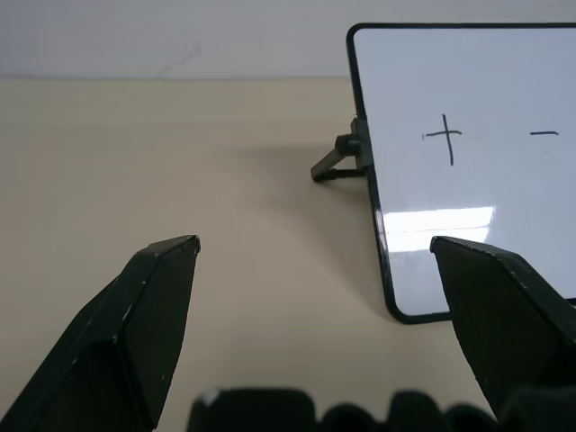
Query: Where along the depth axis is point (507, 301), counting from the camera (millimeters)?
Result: 70 millimeters
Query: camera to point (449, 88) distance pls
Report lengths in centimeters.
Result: 23.5 centimeters
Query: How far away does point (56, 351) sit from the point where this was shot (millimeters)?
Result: 57 millimeters
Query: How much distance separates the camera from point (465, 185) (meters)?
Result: 0.219 meters
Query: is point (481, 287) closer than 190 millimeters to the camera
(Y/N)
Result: Y
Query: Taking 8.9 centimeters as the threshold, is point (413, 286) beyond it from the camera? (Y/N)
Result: Y
